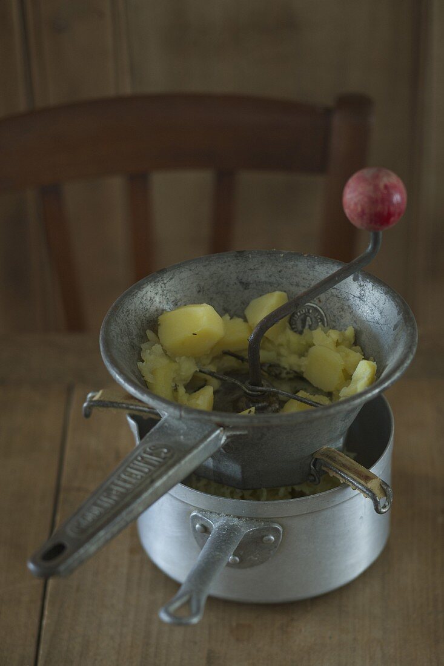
[request] So how far away from us is the yellow potato piece near column 190, row 330 in this picture? In m, please. Leave out the unit.
[reply] 0.792
[request] What depth does the camera see point column 435, row 428 at? In m, please. Leave out the unit.
[reply] 0.965
[request] In this photo, does point column 253, row 263 lie less than 0.4 m from the point the shot was taken from?
[reply] No.
